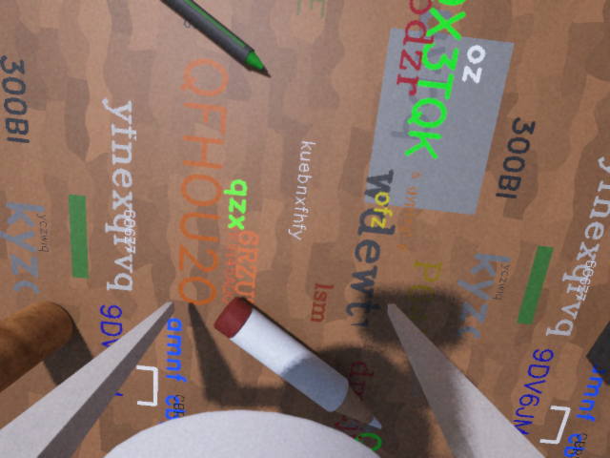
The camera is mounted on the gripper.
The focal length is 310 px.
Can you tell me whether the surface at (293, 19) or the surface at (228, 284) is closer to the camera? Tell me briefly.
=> It's the surface at (293, 19).
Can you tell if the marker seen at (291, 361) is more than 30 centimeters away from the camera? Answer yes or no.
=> no
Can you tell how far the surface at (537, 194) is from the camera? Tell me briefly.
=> It's about 15.3 centimeters away.
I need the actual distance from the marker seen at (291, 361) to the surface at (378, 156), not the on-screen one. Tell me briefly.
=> They're about 10.8 centimeters apart.
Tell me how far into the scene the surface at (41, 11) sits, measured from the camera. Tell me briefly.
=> Estimated at 13.6 centimeters.
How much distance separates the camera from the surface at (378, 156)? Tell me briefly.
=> Somewhere near 14.9 centimeters.
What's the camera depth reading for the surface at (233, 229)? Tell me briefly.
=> Estimated at 15.6 centimeters.
